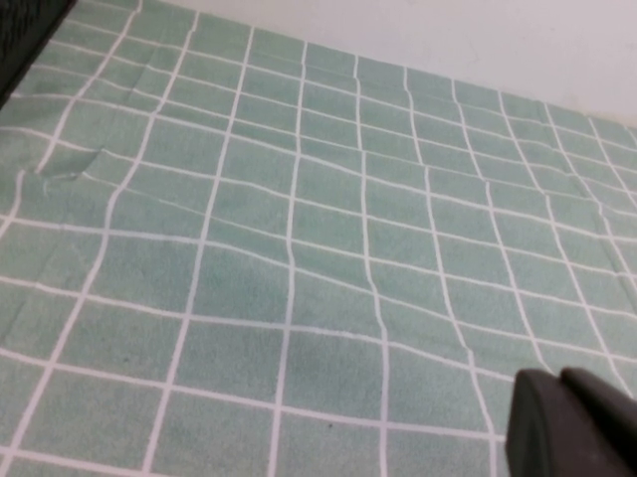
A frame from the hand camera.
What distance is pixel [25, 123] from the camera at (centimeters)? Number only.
34.1
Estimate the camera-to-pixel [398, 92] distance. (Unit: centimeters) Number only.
50.2
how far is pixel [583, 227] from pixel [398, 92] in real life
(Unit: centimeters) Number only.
18.1
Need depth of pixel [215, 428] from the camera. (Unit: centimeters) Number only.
25.3
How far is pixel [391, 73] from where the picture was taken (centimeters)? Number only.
52.3
